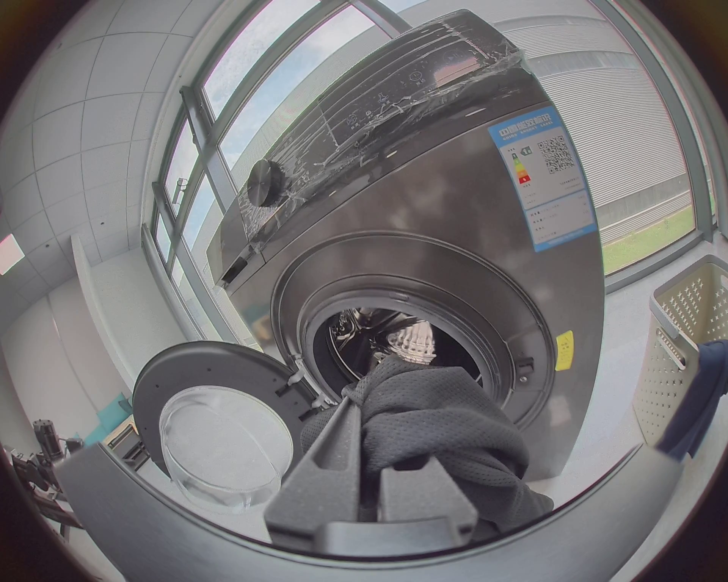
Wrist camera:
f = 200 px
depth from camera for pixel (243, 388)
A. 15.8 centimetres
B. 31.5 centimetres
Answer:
B.
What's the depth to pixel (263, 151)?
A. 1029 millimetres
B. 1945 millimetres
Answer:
A.
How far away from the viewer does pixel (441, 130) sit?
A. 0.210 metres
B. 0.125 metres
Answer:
B.
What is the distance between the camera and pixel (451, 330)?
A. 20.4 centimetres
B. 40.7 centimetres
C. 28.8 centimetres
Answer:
A.
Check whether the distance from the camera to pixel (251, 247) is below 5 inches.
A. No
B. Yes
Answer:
A.
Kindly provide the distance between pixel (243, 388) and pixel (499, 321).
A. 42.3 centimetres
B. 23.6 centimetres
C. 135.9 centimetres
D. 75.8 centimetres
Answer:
A.
